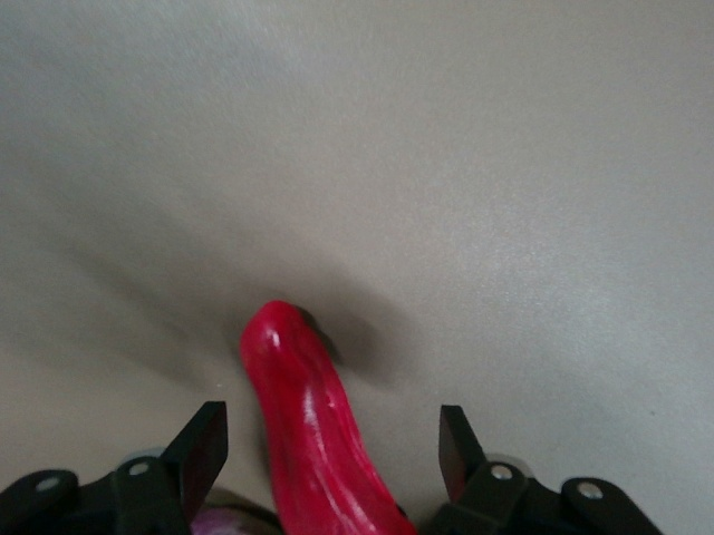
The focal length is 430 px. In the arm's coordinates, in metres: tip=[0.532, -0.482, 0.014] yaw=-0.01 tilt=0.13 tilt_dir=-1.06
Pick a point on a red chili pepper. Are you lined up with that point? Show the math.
Red chili pepper: pixel (330, 490)
Going straight down, the gripper lands at: (333, 435)
Gap right in the image ≈ -0.002 m
Gap up in the image ≈ -0.014 m
Image right, in the arm's axes = (cos(yaw), sin(yaw)) = (cos(-0.01), sin(-0.01)) = (1.000, -0.010)
Image up, in the arm's axes = (-sin(yaw), cos(yaw)) = (0.010, 1.000)
Move = gap right × image right + gap up × image up = -0.002 × (1.000, -0.010) + (-0.014) × (0.010, 1.000) = (-0.002, -0.014) m
Goal = tip + move = (0.532, -0.482) + (-0.002, -0.014) = (0.530, -0.496) m
Distance to move = √((-0.002)² + (-0.014)²) = 0.014 m
Lined up (within 0.02 m)? 0.014 < 0.02, so yes
